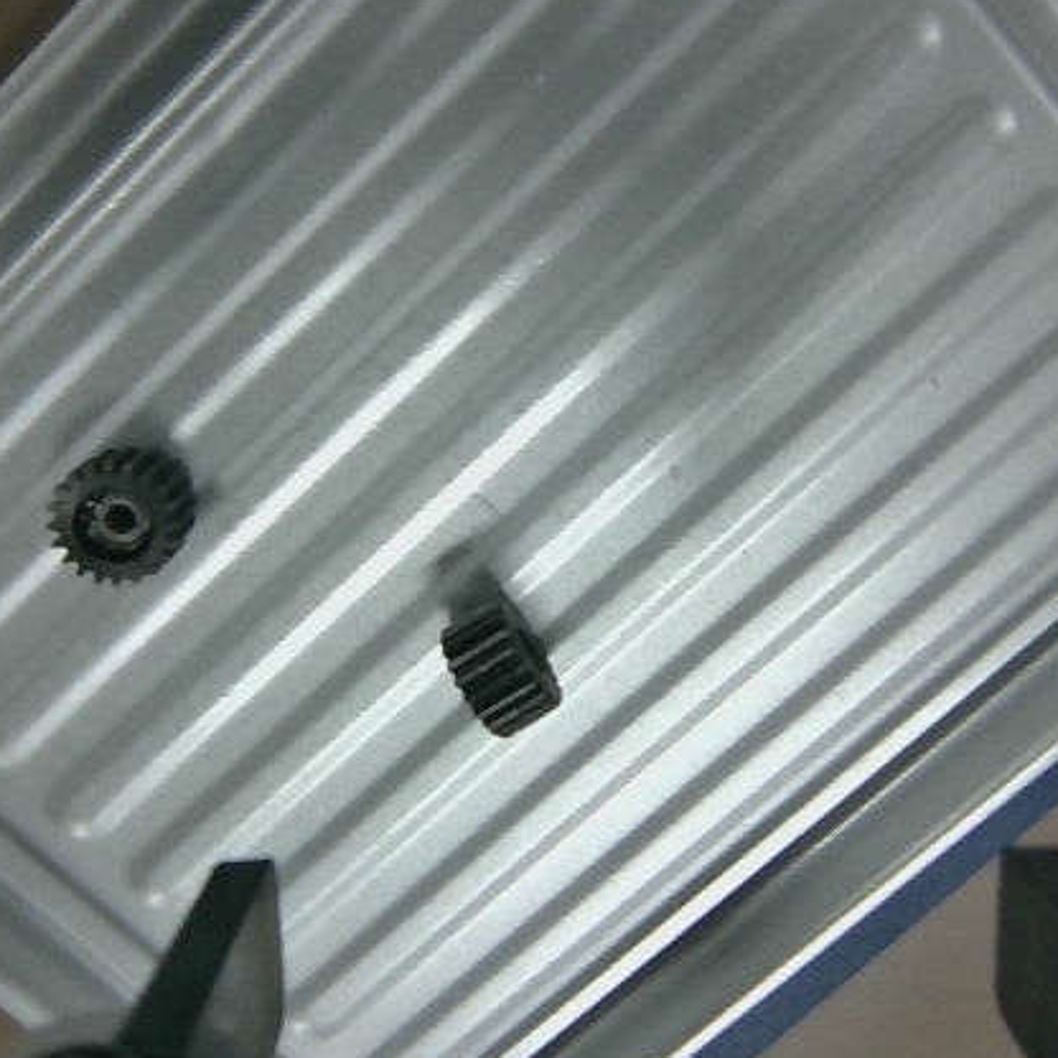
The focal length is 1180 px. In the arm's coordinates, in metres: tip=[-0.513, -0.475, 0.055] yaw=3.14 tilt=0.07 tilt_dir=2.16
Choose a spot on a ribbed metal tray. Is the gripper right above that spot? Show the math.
Ribbed metal tray: pixel (779, 245)
Where the gripper would land: (597, 722)
Error right in the image ≈ 0.031 m
Error up in the image ≈ 0.084 m
Image right, in the arm's axes = (cos(yaw), sin(yaw)) = (cos(3.14), sin(3.14)) = (-1.000, 0.002)
Image up, in the arm's axes = (-sin(yaw), cos(yaw)) = (-0.002, -1.000)
Move = error right * image right + error up * image up = 0.031 * (-1.000, 0.002) + 0.084 * (-0.002, -1.000) = (-0.031, -0.084) m
New position = tip + move = (-0.513, -0.475) + (-0.031, -0.084) = (-0.544, -0.559) m
Distance to move = sqrt((-0.031)^2 + (-0.084)^2) = 0.090 m
Lined up (within 0.02 m)? 0.090 >= 0.02, so no
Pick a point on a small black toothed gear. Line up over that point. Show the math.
Small black toothed gear: pixel (123, 507)
Where the gripper would land: (597, 722)
Error right in the image ≈ -0.079 m
Error up in the image ≈ 0.044 m
Image right, in the arm's axes = (cos(yaw), sin(yaw)) = (cos(3.14), sin(3.14)) = (-1.000, 0.002)
Image up, in the arm's axes = (-sin(yaw), cos(yaw)) = (-0.002, -1.000)
Move = error right * image right + error up * image up = -0.079 * (-1.000, 0.002) + 0.044 * (-0.002, -1.000) = (0.079, -0.044) m
New position = tip + move = (-0.513, -0.475) + (0.079, -0.044) = (-0.434, -0.519) m
Distance to move = sqrt(0.079^2 + (-0.044)^2) = 0.090 m
Lined up to begin with (within 0.02 m)? 0.090 >= 0.02, so no
